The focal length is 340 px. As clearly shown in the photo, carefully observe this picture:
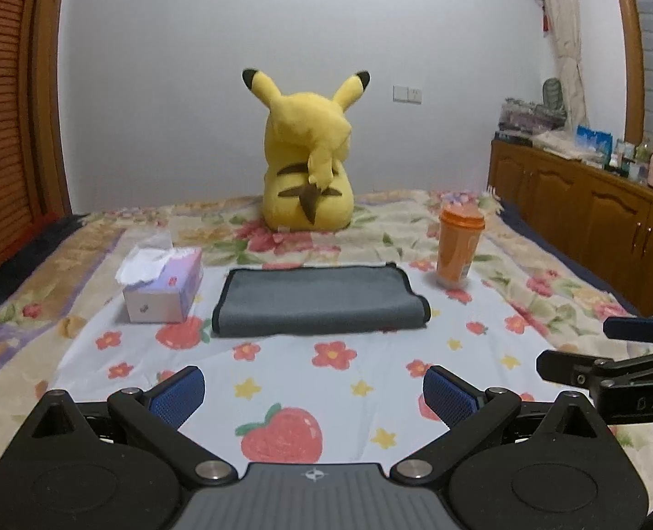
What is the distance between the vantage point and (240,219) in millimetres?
948

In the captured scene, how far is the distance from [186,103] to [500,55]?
1880 mm

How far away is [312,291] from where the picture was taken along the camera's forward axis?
53.2 cm

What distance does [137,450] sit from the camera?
0.06m

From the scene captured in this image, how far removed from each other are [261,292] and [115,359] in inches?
9.57

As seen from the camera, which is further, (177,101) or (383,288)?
(177,101)

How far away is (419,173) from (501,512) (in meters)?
2.05

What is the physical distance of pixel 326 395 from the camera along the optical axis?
349 mm

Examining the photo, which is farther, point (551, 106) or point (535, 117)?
point (551, 106)

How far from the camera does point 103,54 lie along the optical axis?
130.1 cm

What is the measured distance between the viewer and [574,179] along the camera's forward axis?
1.25 metres

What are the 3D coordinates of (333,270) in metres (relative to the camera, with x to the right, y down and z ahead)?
(0.013, 0.009, 0.614)

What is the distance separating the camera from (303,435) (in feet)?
0.97

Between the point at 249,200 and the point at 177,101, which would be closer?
the point at 249,200

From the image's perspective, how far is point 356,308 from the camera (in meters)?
0.47

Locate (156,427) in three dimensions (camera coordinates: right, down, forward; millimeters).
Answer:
(-42, 39, 69)

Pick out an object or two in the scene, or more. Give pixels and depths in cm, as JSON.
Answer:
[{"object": "bed", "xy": [542, 303], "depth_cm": 56.8}, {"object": "printed sheet", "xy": [359, 367], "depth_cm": 39.2}]

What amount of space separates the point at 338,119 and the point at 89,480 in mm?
825
